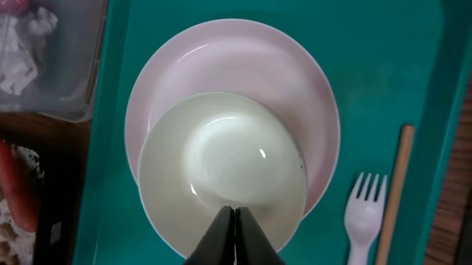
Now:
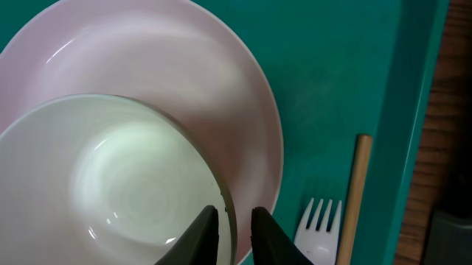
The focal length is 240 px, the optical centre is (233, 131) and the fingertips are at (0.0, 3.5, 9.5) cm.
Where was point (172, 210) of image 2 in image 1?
[252, 176]
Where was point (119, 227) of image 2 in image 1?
[212, 186]
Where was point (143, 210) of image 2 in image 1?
[231, 174]
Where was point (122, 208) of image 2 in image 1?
[216, 173]
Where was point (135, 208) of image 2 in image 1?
[225, 173]
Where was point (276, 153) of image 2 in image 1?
[334, 135]
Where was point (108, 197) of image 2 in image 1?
[207, 164]
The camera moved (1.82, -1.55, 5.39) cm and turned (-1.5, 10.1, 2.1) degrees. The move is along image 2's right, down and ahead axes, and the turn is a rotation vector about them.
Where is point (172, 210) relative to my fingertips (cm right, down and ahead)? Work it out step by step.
Same point in image 1: (252, 176)
Lens distortion: small
With the camera's turn undone = (252, 176) rotated by (1.5, -10.1, -2.1) degrees = (211, 170)
Shift in y = 170 - 210 = -40 px
Pixels from centre = 170 - 131 = 39 px
Depth = (focal length × move down - pixels from centre × move ahead) / shift = (240 × (-1.55) - 39 × 5.39) / (-40) = (-372 - 210.21) / (-40) = -582.21 / (-40) = 14.6 cm
Right of the camera = (x - centre x) × depth / focal length = (172 - 233) × 14.6 / 240 = -3.7 cm
Down from the camera = (y - centre y) × depth / focal length = (210 - 131) × 14.6 / 240 = 4.8 cm
From the fingertips = (right, down, depth) - fingertips = (-3.7, 4.8, 14.6) - (0.0, 3.5, 9.5) = (-3.7, 1.3, 5.1) cm
Between the fingers? no
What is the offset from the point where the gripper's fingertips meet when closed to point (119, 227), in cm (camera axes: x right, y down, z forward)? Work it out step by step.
Same point in image 1: (212, 186)
Lens distortion: small
With the camera's turn undone = (212, 186) rotated by (1.5, -10.1, -2.1) degrees = (171, 183)
Shift in x = 171 - 119 = 52 px
Pixels from centre = 171 - 233 = -62 px
Depth = (focal length × move right - pixels from centre × move ahead) / shift = (240 × 1.82 - (-62) × 5.39) / 52 = (436.8 - (-334.18)) / 52 = 770.98 / 52 = 14.8 cm
Right of the camera = (x - centre x) × depth / focal length = (119 - 233) × 14.8 / 240 = -7.0 cm
Down from the camera = (y - centre y) × depth / focal length = (227 - 131) × 14.8 / 240 = 5.9 cm
From the fingertips = (right, down, depth) - fingertips = (-7.0, 5.9, 14.8) - (0.0, 3.5, 9.5) = (-7.0, 2.4, 5.3) cm
Between the fingers? no
